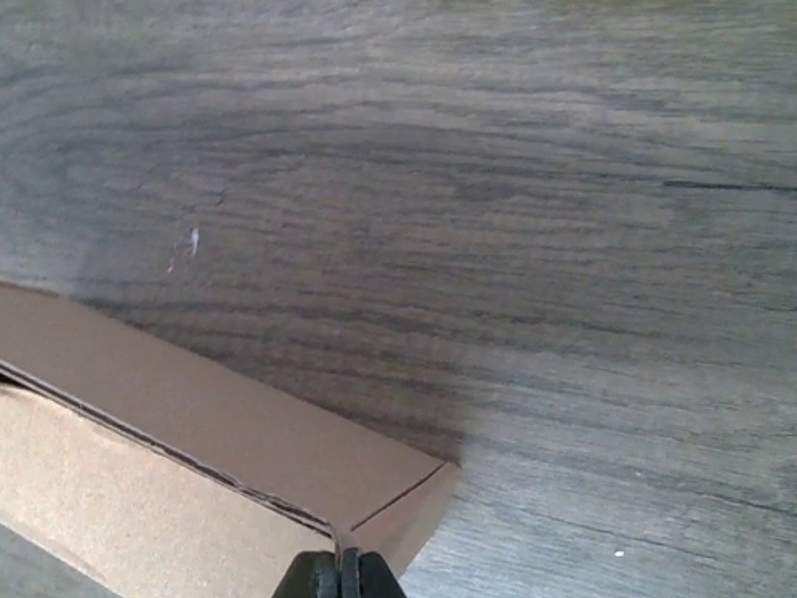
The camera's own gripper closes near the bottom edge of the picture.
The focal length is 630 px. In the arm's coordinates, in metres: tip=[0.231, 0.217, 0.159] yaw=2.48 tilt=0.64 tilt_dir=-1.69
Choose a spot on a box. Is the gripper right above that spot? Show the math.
Box: at (175, 476)
Where the gripper would land: (479, 492)
Gap right in the picture ≈ -0.038 m
Gap up in the picture ≈ 0.015 m
Picture right, in the arm's axes = (cos(yaw), sin(yaw)) = (cos(2.48), sin(2.48)) = (-0.789, 0.614)
Picture up, in the arm's axes = (-sin(yaw), cos(yaw)) = (-0.614, -0.789)
Move = gap right × picture right + gap up × picture up = -0.038 × (-0.789, 0.614) + 0.015 × (-0.614, -0.789) = (0.021, -0.035) m
Goal = tip + move = (0.231, 0.217) + (0.021, -0.035) = (0.252, 0.182) m
Length of the move = √(0.021² + (-0.035)²) = 0.041 m
Lined up (within 0.02 m)? 0.041 ≥ 0.02, so no
